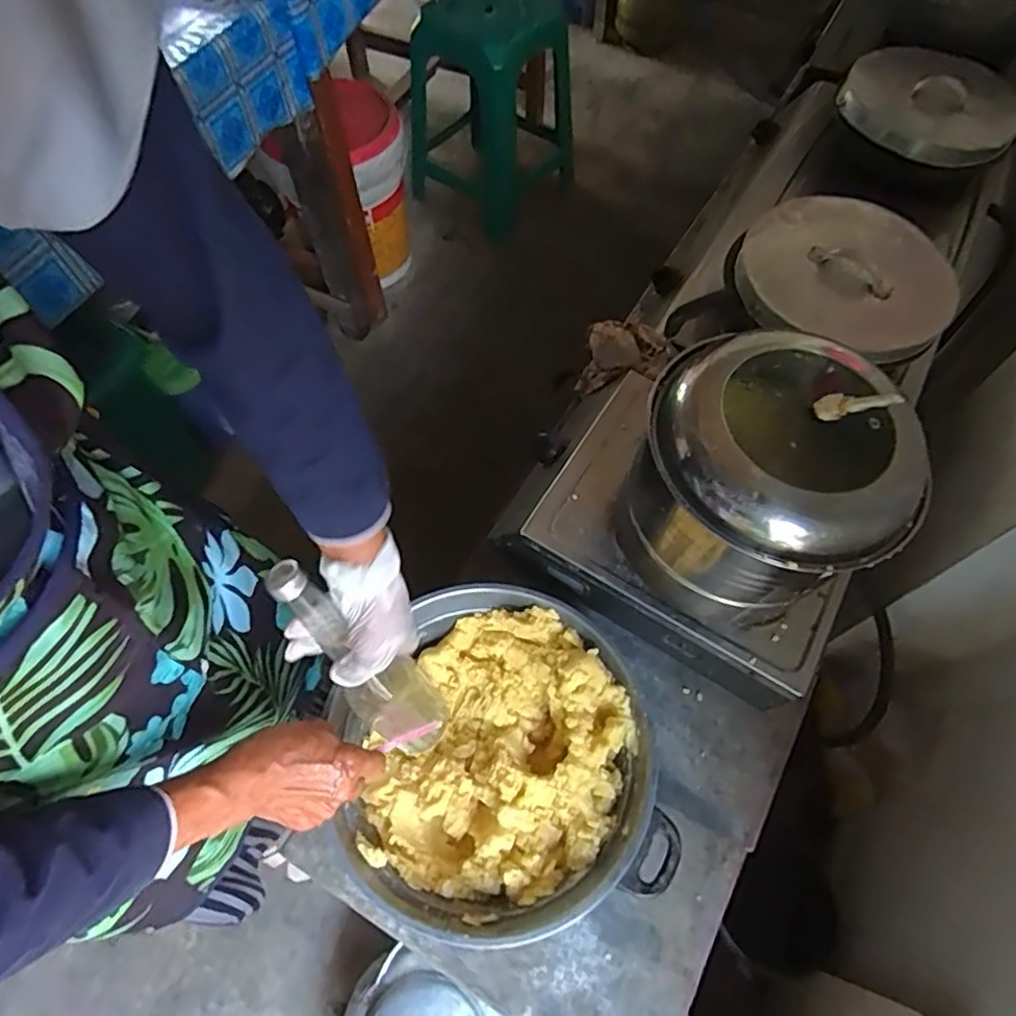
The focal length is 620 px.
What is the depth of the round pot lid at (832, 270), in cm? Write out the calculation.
Opposite edges: (742, 240), (957, 309)
Real size ≈ 27.7 cm
Apparent size = √((957 − 742)² + (309 − 240)²) = 226 px
Depth = focal length × real size / apparent size = 620 × 27.7 / 226 = 76.0 cm
